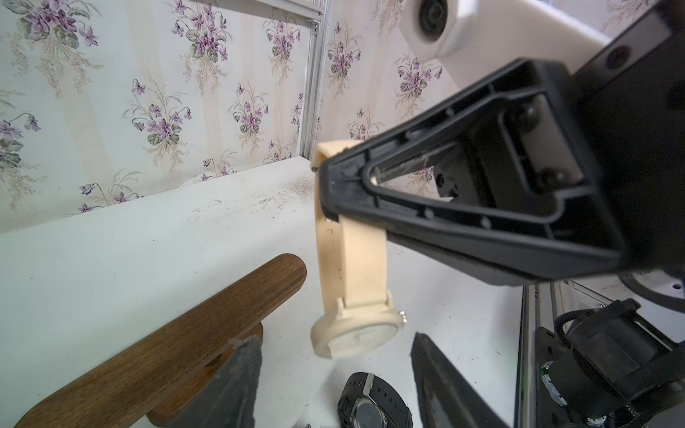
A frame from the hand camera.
<question>To aim at the beige watch, where should the TCP go, across and up or down?</question>
<answer>Shift 7 millimeters to the right and 22 millimeters up.</answer>
